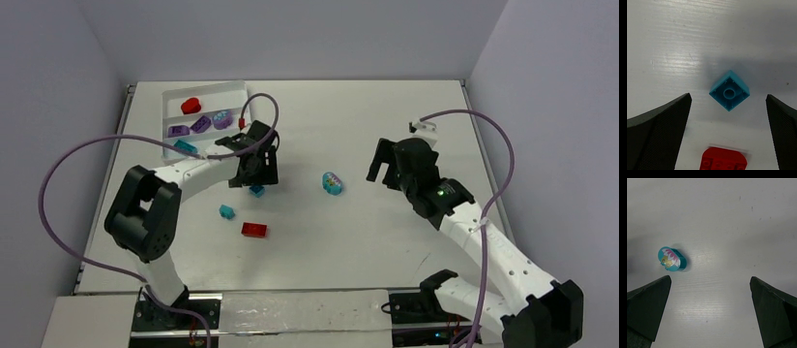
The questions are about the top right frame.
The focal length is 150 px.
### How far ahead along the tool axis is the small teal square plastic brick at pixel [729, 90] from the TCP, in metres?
about 0.016 metres

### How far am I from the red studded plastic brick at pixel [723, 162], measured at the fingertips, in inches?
about 4.4 inches

